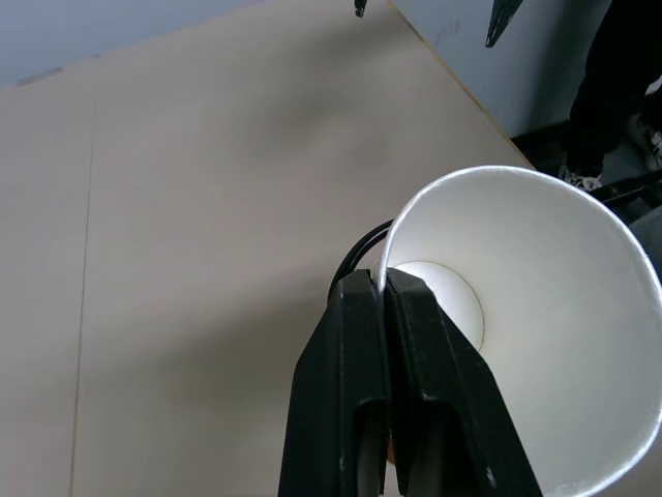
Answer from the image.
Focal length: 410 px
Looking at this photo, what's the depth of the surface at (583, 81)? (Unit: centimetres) 96.4 cm
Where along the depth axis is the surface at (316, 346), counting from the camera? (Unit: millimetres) 69 mm
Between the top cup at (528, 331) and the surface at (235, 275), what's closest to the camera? The top cup at (528, 331)
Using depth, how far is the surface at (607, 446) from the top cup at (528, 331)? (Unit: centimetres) 5.3 cm
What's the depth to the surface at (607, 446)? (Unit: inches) 3.2 in
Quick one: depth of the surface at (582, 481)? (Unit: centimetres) 7.8 cm
